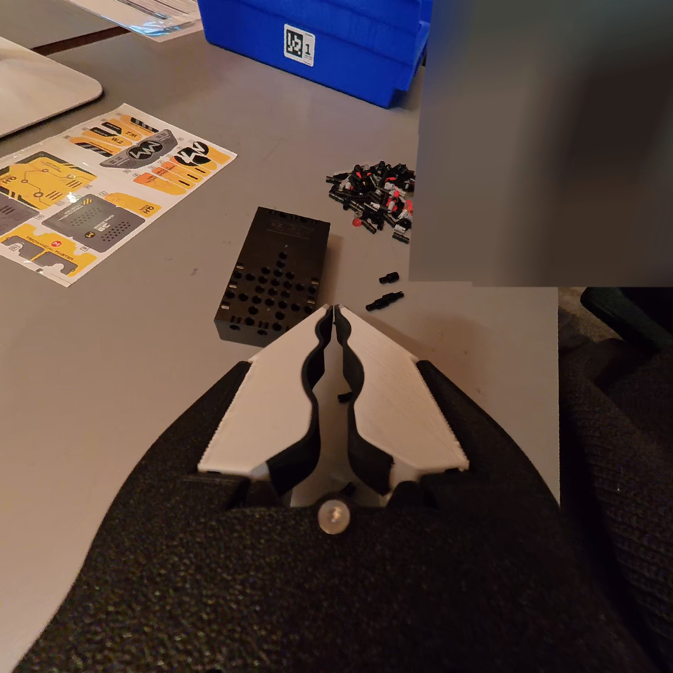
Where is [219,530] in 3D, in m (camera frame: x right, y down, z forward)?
(-0.021, 0.034, 0.050)

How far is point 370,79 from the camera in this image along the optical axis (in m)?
0.365

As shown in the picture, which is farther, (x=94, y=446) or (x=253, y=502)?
(x=94, y=446)

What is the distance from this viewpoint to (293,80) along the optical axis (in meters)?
0.379

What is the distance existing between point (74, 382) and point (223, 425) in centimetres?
14.0

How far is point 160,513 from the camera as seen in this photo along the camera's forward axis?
0.056 meters

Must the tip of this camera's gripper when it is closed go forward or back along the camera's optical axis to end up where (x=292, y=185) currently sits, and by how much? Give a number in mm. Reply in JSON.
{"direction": "forward", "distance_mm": 120}

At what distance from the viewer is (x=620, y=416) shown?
0.194m

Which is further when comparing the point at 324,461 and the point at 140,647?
the point at 324,461

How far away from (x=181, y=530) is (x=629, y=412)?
284 millimetres

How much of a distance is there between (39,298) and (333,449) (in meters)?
0.202

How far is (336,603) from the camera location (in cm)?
4.2

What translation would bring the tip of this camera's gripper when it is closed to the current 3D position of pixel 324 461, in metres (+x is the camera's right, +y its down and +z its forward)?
(-0.007, 0.085, 0.007)

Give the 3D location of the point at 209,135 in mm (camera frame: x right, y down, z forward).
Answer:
(-129, -203, 286)

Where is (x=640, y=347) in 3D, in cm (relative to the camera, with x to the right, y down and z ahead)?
(38.9, 1.4, 36.1)

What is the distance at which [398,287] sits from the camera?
0.234 m

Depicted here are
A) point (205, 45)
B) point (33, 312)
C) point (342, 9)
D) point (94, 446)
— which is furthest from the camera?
point (205, 45)

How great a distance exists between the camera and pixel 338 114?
35.9 centimetres

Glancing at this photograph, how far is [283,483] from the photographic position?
0.230 feet

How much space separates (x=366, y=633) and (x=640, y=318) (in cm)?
51.7

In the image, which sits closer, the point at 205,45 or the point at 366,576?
the point at 366,576

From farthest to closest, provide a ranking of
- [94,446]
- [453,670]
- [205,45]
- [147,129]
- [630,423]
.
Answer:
[205,45] → [147,129] → [630,423] → [94,446] → [453,670]

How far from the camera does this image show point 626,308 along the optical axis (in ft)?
1.240

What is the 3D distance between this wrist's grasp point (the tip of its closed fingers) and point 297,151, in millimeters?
239

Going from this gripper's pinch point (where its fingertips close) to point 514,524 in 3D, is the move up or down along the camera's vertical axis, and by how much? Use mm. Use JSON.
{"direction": "down", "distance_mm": 51}

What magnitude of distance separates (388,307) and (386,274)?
0.110 ft
